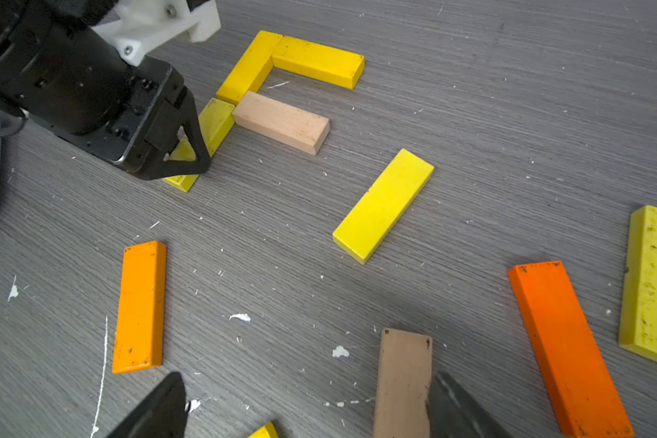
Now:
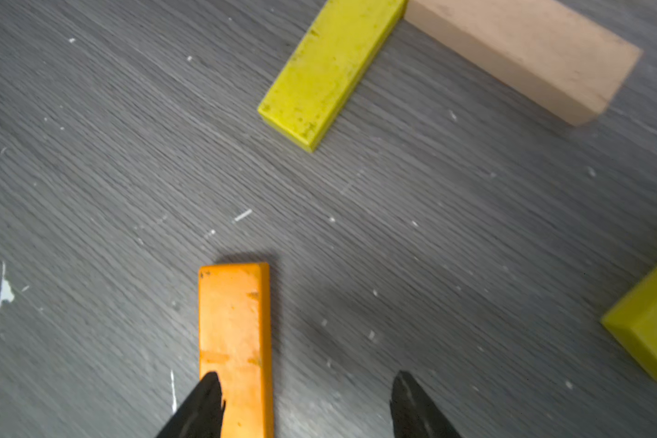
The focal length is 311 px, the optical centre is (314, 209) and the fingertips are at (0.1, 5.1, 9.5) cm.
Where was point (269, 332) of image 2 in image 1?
[162, 279]
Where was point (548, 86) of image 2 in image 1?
[292, 138]
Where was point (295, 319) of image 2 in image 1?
[178, 272]
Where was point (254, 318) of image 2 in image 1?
[152, 266]
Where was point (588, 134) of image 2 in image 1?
[323, 158]
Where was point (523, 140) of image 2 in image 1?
[293, 165]
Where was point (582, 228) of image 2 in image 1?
[322, 199]
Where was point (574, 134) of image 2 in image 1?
[316, 159]
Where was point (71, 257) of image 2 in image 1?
[56, 264]
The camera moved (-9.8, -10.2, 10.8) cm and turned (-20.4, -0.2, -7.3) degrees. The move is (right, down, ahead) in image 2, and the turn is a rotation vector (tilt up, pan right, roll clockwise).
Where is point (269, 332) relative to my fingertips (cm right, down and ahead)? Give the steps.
Same point in image 1: (162, 279)
Lens distortion: small
With the camera's turn undone = (162, 279) rotated by (20.4, 0.2, 7.3) degrees = (164, 147)
Disparity in y = 147 - 332 = -185 px
Pixels from centre = 147 - 209 = -62 px
Depth = (focal length · move down - pixels from centre · move ahead) / disparity = (311 · (-10.2) - (-62) · 10.8) / (-185) = (-3172.2 - (-669.6)) / (-185) = -2502.6 / (-185) = 13.5 cm
Right of the camera ≈ -2.0 cm
Down from the camera ≈ 5.0 cm
Offset = (right, down, depth) - fingertips = (-2.0, 5.0, 13.5) - (0.1, 5.1, 9.5) = (-2.1, -0.1, 4.0) cm
Between the fingers? no
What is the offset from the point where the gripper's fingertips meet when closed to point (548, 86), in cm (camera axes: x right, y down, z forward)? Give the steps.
Same point in image 1: (292, 138)
Lens distortion: small
With the camera's turn undone = (292, 138) rotated by (20.4, 0.2, 7.3) degrees = (308, 3)
Disparity in x = 308 - 548 = -240 px
Pixels from centre = 308 - 314 = -6 px
Depth = (focal length · move right - pixels from centre · move ahead) / disparity = (311 · (-9.8) - (-6) · 10.8) / (-240) = (-3047.8 - (-64.8)) / (-240) = -2983 / (-240) = 12.4 cm
Right of the camera ≈ 9.4 cm
Down from the camera ≈ -4.6 cm
Offset = (right, down, depth) - fingertips = (9.4, -4.6, 12.4) - (0.1, 5.1, 9.5) = (9.3, -9.7, 2.9) cm
Between the fingers? no
